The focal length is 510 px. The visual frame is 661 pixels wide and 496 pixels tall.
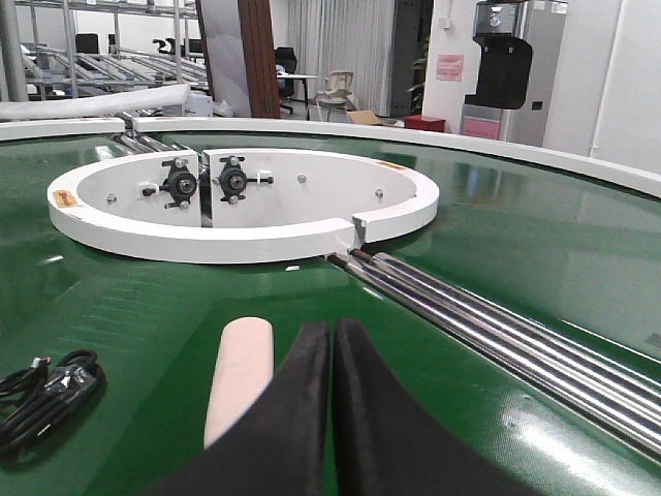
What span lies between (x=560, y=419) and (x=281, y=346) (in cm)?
23.6

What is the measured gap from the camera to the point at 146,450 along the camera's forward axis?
343mm

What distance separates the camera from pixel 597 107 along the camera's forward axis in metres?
3.202

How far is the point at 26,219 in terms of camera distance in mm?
750

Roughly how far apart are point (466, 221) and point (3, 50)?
222.2 centimetres

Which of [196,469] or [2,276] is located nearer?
[196,469]

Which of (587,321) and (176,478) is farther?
(587,321)

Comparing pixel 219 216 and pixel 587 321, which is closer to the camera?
pixel 587 321

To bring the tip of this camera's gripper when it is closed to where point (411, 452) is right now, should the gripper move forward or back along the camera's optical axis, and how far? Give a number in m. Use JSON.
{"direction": "back", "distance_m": 0.053}

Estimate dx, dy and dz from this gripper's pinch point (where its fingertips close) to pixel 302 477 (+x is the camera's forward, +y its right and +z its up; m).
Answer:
(-0.060, -0.004, 0.001)

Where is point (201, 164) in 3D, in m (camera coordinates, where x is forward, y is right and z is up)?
(1.088, -0.275, 0.142)

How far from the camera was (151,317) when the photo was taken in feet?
1.651

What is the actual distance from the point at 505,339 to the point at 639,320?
0.171 metres

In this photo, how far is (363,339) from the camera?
0.104 meters

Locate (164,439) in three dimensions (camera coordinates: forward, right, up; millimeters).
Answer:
(353, -114, -143)

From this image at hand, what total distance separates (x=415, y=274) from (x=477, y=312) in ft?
0.351

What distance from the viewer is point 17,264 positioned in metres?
0.604

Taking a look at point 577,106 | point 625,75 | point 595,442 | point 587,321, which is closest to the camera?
point 595,442

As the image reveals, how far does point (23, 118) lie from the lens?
179.5 centimetres

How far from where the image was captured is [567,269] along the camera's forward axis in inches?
26.94

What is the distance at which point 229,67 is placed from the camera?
7.039 feet

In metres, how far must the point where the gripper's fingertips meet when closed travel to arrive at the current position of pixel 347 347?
0.019

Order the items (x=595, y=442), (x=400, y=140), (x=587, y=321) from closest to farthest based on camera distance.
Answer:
(x=595, y=442), (x=587, y=321), (x=400, y=140)

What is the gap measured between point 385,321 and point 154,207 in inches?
25.90

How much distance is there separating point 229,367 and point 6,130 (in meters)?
1.232

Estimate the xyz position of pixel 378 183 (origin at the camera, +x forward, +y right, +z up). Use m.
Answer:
(1.064, 0.098, 0.101)

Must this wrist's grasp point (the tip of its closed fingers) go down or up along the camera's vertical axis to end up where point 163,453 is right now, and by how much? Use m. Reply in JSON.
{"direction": "down", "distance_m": 0.117}
